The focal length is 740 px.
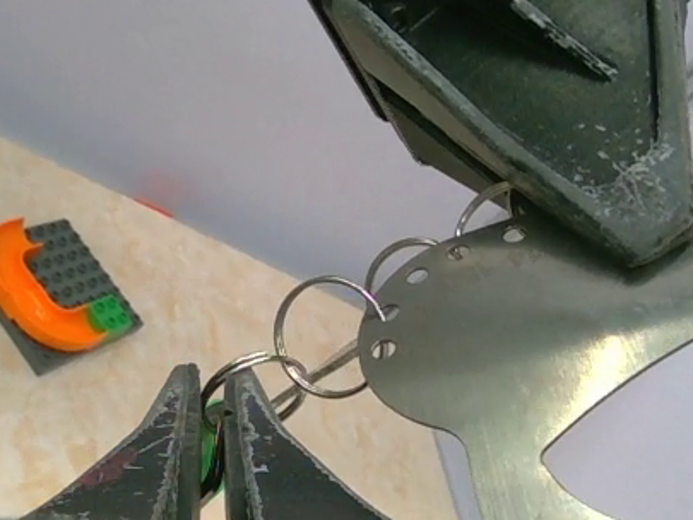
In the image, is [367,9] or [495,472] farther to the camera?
[367,9]

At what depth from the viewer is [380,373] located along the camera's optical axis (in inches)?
5.12

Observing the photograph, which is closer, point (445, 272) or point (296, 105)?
point (445, 272)

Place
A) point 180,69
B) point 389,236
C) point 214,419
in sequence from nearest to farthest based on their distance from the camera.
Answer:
point 214,419
point 180,69
point 389,236

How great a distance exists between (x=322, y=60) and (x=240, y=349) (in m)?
0.309

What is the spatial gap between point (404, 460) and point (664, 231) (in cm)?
75.4

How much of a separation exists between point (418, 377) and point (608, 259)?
0.036 m

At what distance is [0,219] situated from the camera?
620 mm

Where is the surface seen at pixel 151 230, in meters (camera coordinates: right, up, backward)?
(-0.207, 0.032, -0.767)

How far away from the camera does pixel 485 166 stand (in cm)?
15.5

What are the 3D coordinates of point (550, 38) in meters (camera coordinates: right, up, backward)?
(0.036, 0.040, -0.143)

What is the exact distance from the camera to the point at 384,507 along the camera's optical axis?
0.763 meters

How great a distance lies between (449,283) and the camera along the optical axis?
0.137 meters

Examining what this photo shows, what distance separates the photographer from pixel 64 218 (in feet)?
2.239

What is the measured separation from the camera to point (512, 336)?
0.126m

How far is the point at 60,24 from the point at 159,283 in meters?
0.267

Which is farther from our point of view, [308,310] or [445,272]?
[308,310]

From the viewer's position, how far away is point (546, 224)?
0.451 ft

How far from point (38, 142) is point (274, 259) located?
332 millimetres

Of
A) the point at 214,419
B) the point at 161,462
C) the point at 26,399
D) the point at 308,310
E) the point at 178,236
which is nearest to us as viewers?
the point at 161,462

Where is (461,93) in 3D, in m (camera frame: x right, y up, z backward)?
(0.021, 0.031, -0.146)

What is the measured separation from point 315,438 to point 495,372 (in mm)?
653

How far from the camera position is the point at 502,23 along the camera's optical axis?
0.497 feet
